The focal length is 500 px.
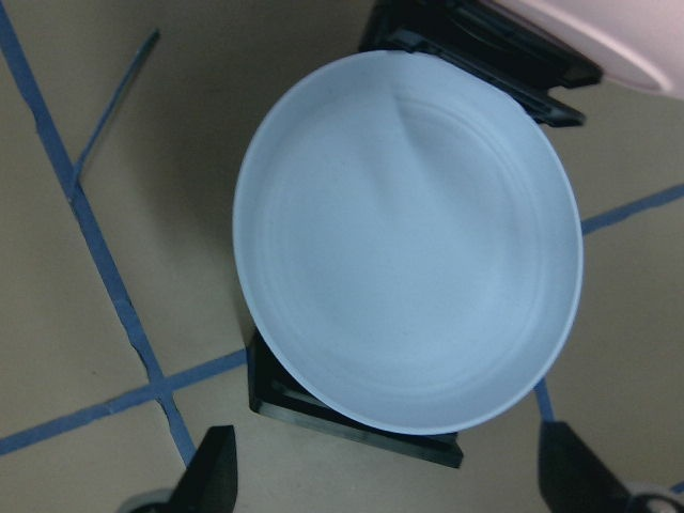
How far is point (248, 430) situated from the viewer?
32.0 cm

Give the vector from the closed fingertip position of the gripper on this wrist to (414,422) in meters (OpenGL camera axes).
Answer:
(0.023, -0.026, -0.093)

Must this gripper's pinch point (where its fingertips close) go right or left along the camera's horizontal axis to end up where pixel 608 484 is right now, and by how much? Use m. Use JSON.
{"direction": "right", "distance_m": 0.047}

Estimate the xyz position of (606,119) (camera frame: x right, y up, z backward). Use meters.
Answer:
(0.179, 0.095, -0.338)

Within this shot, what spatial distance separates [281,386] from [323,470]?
11.5cm

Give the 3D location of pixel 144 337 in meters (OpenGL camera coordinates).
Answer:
(-0.119, -0.047, -0.296)

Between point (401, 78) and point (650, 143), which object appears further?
point (650, 143)

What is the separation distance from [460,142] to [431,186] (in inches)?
1.22

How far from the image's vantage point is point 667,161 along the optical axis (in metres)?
0.354

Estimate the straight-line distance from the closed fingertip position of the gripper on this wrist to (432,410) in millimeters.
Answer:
111

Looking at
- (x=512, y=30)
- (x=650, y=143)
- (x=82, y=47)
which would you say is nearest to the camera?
(x=512, y=30)

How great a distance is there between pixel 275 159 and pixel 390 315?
0.113 meters

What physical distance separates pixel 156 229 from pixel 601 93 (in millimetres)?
301

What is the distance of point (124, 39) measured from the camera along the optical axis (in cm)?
26.9

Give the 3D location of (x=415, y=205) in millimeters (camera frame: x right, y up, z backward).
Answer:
(42, 32, -295)

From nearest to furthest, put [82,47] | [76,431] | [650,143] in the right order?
[82,47] → [76,431] → [650,143]

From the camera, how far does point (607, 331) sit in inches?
14.43

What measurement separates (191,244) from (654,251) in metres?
0.326

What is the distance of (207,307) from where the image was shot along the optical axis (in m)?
0.301

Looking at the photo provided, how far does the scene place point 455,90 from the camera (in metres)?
0.273

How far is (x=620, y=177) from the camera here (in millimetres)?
348

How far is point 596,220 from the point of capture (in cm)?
34.9

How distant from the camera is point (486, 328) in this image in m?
0.295

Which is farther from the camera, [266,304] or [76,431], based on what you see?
[76,431]

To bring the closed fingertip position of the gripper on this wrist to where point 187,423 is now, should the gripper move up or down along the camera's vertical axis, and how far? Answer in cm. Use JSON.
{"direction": "down", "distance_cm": 4.6}

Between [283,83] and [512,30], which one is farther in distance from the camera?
[283,83]

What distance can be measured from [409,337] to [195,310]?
0.427 feet
